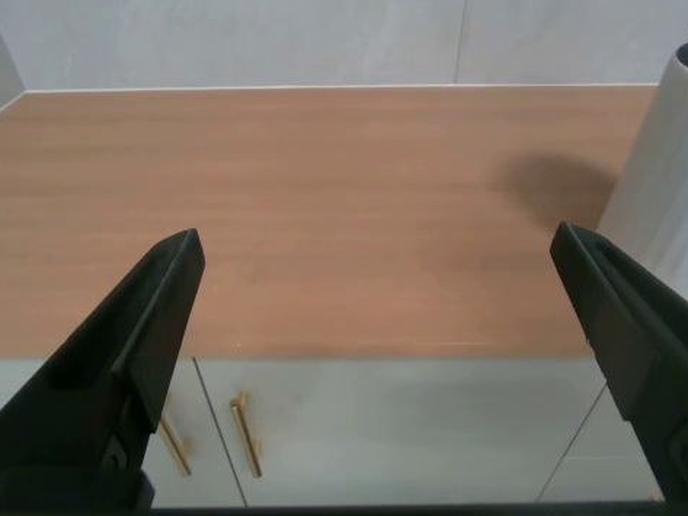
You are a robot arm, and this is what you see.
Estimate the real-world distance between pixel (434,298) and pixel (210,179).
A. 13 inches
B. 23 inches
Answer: A.
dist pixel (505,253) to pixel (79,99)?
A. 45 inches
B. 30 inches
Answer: B.
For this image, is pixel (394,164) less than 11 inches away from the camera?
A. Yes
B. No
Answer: B.
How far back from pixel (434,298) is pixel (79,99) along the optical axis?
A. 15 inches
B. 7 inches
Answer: A.
